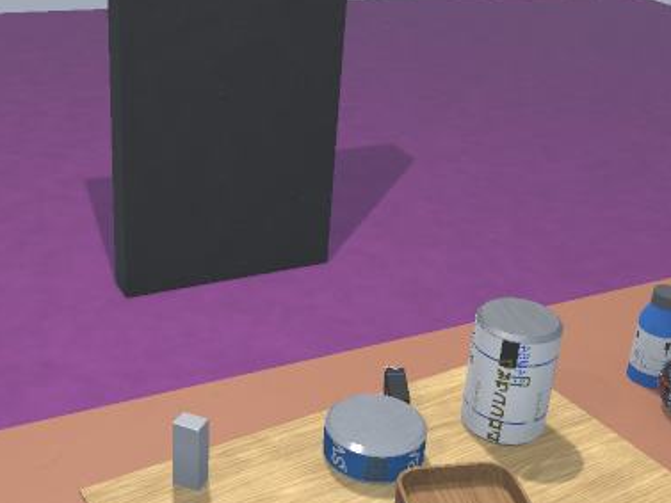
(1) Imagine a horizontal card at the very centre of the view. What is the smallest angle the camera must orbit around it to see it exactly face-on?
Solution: about 64 degrees
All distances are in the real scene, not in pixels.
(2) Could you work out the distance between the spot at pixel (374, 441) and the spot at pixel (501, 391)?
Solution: about 12 cm
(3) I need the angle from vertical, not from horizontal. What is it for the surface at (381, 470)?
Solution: about 0 degrees
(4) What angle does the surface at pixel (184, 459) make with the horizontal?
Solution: about 90 degrees
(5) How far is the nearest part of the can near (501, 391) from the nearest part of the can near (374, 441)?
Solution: about 5 cm
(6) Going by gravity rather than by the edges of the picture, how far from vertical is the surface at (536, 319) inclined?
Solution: about 90 degrees
